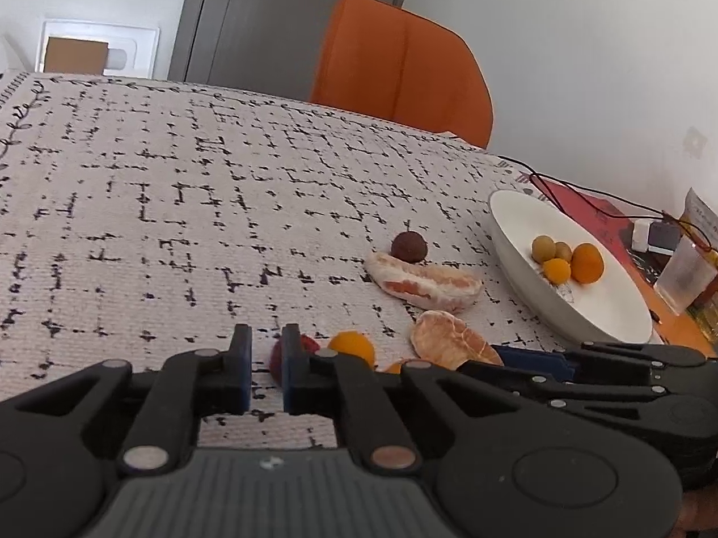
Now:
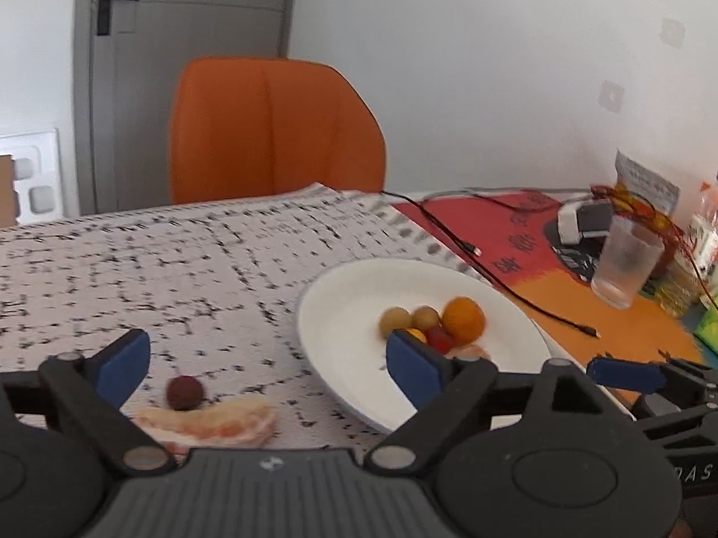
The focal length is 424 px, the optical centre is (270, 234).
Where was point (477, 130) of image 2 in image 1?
[569, 135]
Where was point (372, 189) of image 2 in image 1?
hidden
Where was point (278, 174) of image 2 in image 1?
[397, 119]
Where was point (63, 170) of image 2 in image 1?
[156, 70]
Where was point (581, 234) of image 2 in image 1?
[648, 247]
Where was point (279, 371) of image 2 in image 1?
[466, 256]
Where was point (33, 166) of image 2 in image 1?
[126, 59]
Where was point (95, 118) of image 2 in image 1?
[201, 28]
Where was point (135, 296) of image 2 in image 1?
[334, 166]
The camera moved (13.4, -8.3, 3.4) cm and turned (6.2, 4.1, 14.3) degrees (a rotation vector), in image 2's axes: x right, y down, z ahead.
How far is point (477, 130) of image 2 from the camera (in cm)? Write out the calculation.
Same point in image 1: (569, 135)
Lens distortion: too large to triangulate
Depth by eye ≈ 95.3 cm
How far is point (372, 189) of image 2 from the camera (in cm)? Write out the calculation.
Same point in image 1: hidden, so can't triangulate
Depth by eye ≈ 87.5 cm
